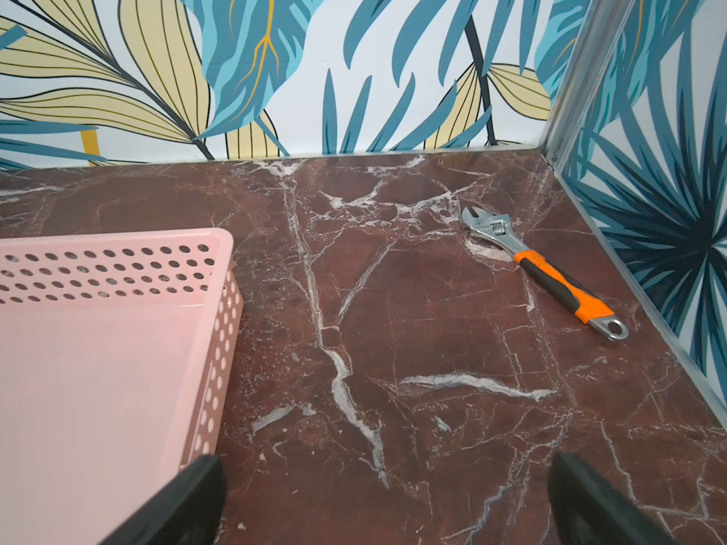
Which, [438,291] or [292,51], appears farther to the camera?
[292,51]

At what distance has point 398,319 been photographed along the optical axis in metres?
0.329

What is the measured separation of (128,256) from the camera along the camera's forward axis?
0.970ft

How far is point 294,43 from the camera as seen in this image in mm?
436

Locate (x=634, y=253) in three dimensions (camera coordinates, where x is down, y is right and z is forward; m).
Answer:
(-0.022, 0.342, 0.412)

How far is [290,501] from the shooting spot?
0.240 m

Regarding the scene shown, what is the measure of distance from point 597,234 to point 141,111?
1.974ft

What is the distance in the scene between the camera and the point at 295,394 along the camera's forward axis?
286mm

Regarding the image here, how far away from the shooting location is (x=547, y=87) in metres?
0.488

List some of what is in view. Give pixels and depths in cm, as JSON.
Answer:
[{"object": "orange-handled wrench", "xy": [540, 267], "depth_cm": 34.6}]

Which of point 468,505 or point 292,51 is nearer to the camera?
point 468,505

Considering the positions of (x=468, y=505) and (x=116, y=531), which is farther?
(x=468, y=505)

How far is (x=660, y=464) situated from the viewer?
243 millimetres

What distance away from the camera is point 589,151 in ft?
1.574

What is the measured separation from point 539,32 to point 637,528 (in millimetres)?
539

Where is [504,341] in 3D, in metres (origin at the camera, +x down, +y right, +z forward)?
(0.059, 0.132, 0.311)

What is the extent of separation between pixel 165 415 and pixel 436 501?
214mm

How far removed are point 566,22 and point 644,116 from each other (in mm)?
156
